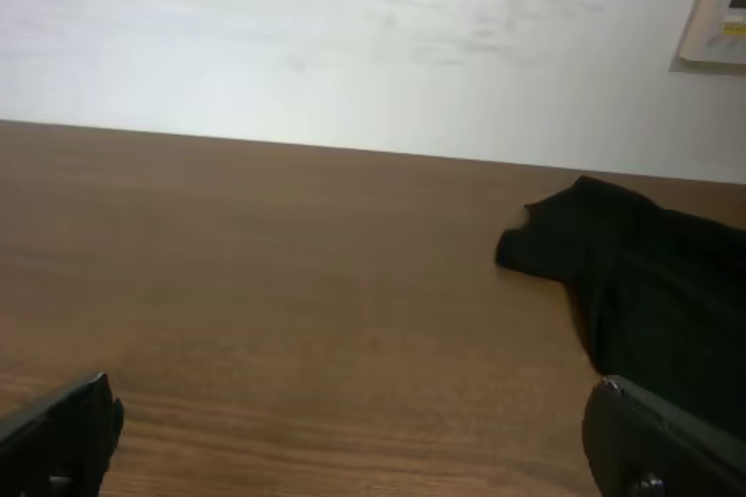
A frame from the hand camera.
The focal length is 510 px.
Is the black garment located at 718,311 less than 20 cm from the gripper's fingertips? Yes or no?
No.
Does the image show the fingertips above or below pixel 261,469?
Above.
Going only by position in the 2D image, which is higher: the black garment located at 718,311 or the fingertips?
The black garment located at 718,311.
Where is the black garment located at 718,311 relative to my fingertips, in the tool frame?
27.6 cm right, 15.4 cm down, 24.5 cm forward.
